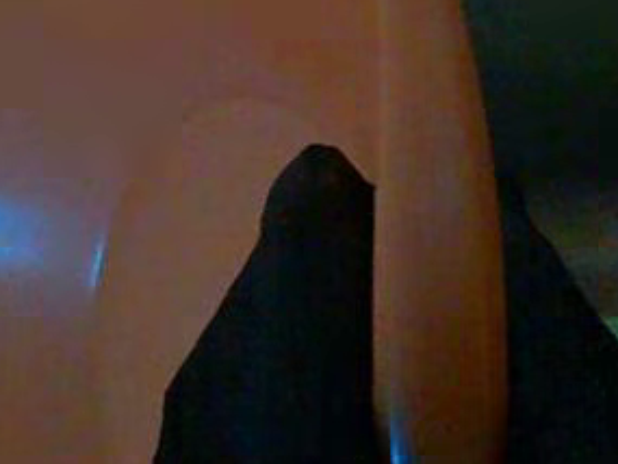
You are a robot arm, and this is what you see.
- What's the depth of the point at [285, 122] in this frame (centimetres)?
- It's roughly 14.3 centimetres from the lens.
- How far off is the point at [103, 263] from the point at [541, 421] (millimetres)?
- 152 millimetres or so.
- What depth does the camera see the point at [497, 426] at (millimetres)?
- Roughly 65 millimetres.
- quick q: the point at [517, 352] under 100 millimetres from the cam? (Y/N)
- Y
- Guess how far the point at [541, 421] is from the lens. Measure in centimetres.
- Estimated at 6.3 centimetres.
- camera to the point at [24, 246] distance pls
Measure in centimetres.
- Approximately 20.8 centimetres.
